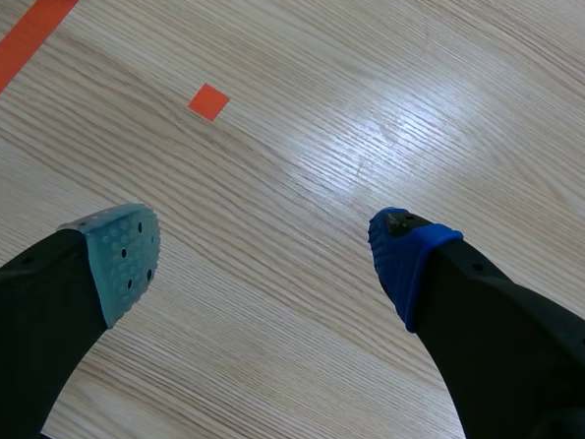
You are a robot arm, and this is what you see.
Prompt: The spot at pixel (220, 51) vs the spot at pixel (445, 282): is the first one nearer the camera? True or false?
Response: false

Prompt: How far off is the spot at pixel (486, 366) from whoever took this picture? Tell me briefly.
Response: Roughly 0.080 m from the viewpoint.

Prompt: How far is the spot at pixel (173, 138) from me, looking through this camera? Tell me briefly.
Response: About 0.246 m from the camera.

